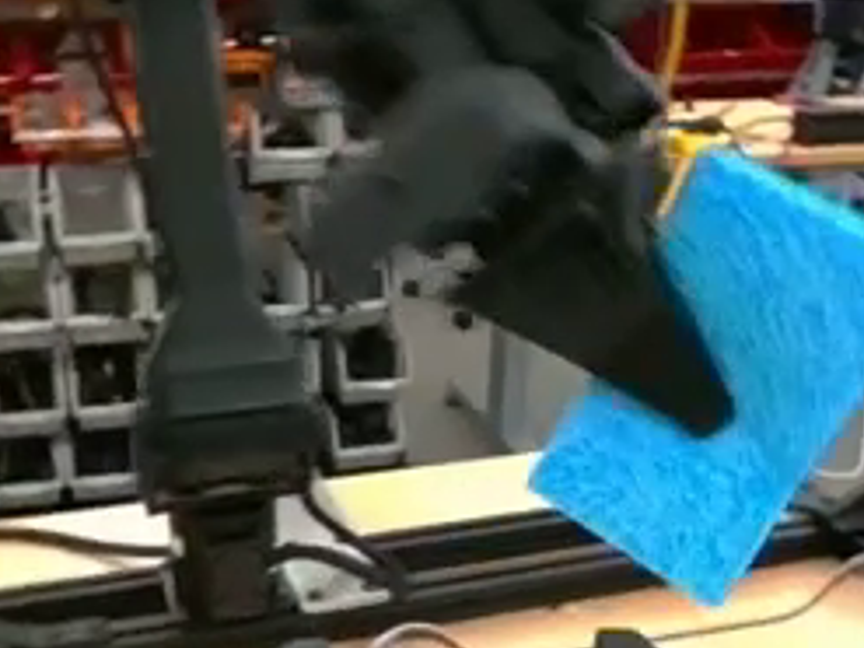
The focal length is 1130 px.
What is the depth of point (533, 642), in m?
0.601
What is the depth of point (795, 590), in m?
0.650
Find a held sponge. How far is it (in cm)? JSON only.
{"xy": [746, 359], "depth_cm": 28.6}
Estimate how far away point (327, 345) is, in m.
2.271
